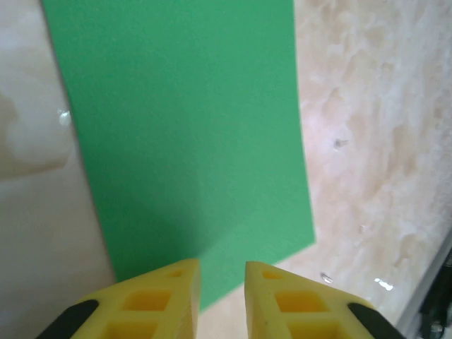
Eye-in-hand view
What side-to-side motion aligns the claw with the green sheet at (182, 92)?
That's 1.4 cm left.
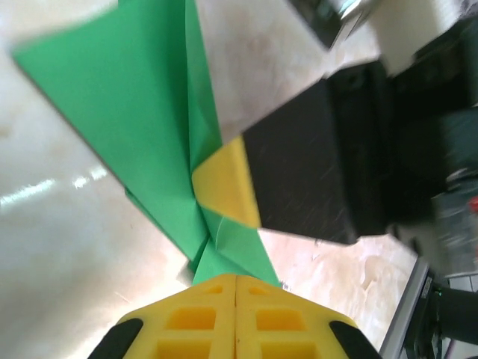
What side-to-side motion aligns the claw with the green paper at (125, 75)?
That's 4.5 cm left.
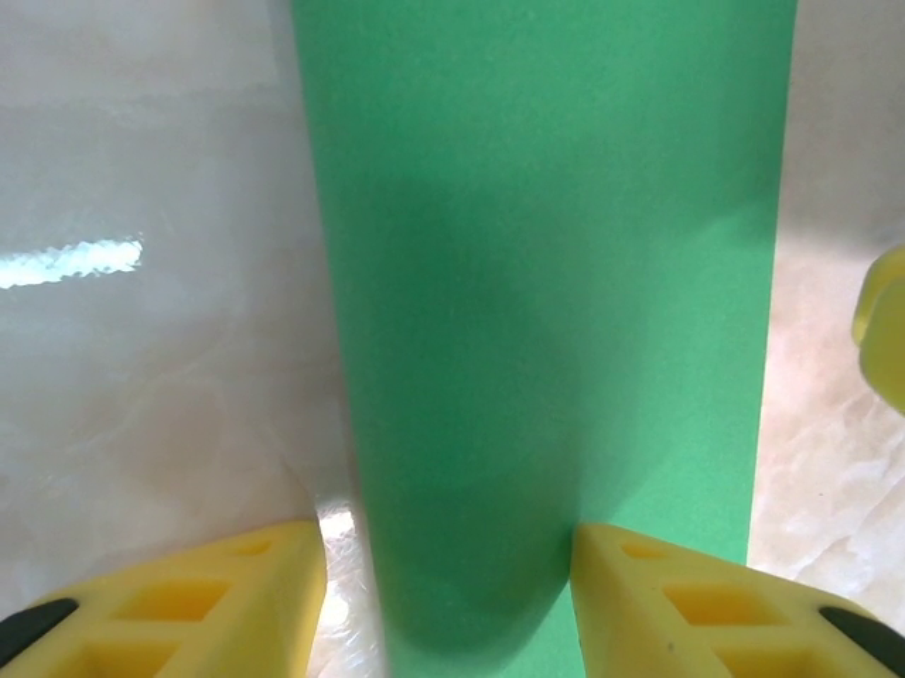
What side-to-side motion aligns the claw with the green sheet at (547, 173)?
That's 1.5 cm right.
